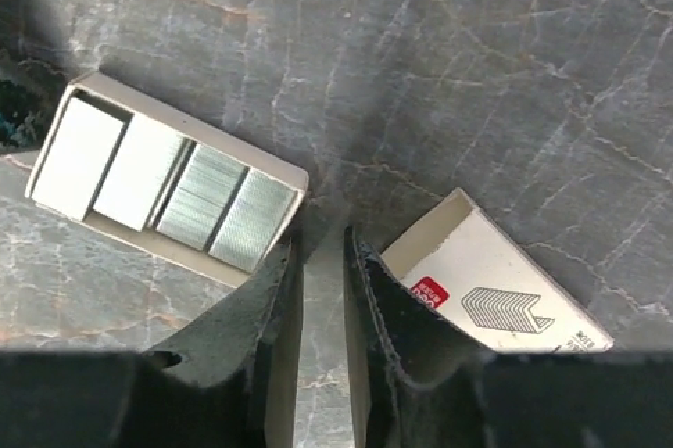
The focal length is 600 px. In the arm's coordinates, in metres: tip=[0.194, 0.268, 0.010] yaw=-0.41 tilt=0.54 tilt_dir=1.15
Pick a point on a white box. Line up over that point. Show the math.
White box: pixel (455, 260)
Where the gripper would land: (322, 239)
Gap right in the image ≈ 0.032 m
Gap up in the image ≈ -0.001 m
Image right, in the arm's axes = (cos(yaw), sin(yaw)) = (cos(-0.41), sin(-0.41)) = (0.917, -0.399)
Image up, in the arm's axes = (-sin(yaw), cos(yaw)) = (0.399, 0.917)
Move = gap right × image right + gap up × image up = 0.032 × (0.917, -0.399) + (-0.001) × (0.399, 0.917) = (0.029, -0.014) m
New position = tip + move = (0.194, 0.268) + (0.029, -0.014) = (0.223, 0.254) m
Length of the move = √(0.029² + (-0.014)²) = 0.032 m
Lined up already (within 0.02 m)? 0.032 ≥ 0.02, so no
